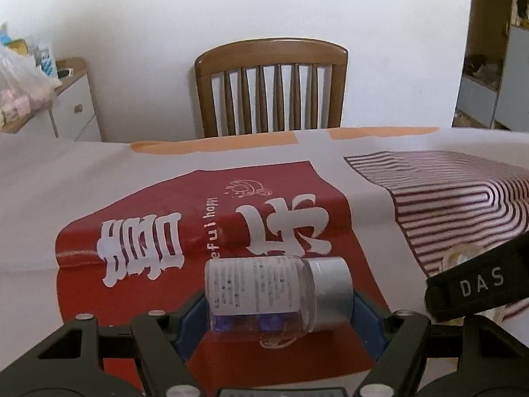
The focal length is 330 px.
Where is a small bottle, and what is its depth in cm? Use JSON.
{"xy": [266, 298], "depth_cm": 13.5}
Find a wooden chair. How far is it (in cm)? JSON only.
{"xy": [271, 52], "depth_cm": 85.3}
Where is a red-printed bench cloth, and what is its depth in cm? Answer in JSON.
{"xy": [151, 205], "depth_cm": 24.6}
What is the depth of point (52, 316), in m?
0.168
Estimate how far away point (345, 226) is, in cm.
23.3
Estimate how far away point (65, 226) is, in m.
0.226
